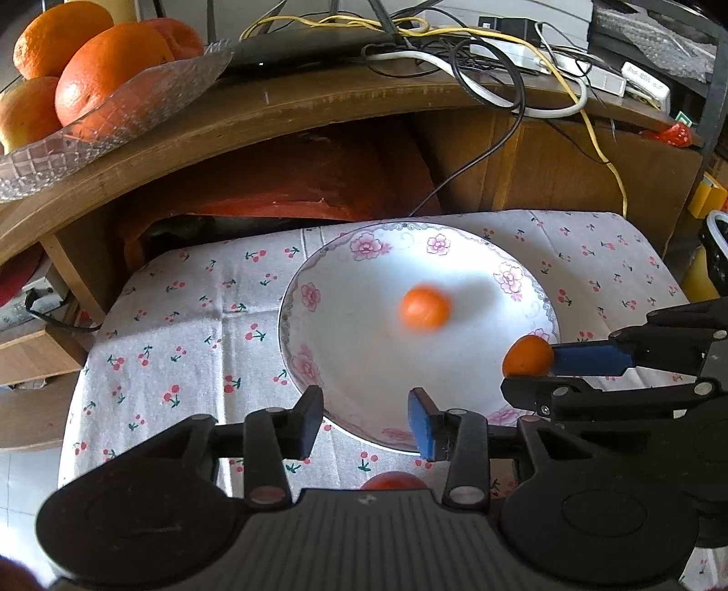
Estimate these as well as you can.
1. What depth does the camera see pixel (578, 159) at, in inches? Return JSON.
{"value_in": 11.0}
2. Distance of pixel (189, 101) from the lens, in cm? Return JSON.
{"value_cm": 17.7}
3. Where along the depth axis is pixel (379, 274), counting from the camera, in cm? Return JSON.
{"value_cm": 26.2}
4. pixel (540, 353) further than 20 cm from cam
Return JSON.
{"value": false}
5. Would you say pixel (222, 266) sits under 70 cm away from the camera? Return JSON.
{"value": true}
